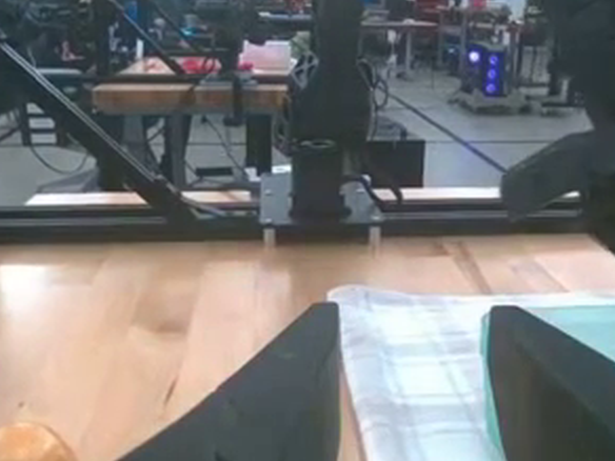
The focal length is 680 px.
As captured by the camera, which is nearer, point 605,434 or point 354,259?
point 605,434

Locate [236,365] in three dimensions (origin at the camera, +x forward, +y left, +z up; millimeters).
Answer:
(467, 47, -91)

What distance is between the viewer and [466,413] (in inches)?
15.67

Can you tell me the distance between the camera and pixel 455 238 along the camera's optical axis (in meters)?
0.709

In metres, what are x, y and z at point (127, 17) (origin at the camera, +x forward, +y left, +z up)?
(2.179, 0.567, 0.674)

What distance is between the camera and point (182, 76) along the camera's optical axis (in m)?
1.967

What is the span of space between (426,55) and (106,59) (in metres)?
3.853

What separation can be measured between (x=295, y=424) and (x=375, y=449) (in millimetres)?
314

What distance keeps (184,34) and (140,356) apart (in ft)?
5.984

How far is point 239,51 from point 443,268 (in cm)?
156.4

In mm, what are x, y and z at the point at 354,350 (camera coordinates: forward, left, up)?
(464, -33, -81)

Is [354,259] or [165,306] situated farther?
[354,259]

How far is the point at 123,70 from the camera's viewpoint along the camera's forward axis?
2148 millimetres

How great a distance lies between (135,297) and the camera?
568mm

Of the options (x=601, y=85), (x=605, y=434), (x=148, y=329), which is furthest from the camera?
(x=148, y=329)

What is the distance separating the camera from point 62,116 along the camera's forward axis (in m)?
0.659

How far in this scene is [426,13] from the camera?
5.381 m

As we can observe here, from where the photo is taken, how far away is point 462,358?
458 mm

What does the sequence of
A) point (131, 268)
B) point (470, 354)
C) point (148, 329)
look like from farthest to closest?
point (131, 268)
point (148, 329)
point (470, 354)

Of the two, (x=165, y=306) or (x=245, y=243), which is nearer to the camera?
(x=165, y=306)

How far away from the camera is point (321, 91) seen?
0.655 metres

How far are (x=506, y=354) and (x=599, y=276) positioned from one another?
0.565 m

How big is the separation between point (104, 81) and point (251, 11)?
0.495 meters
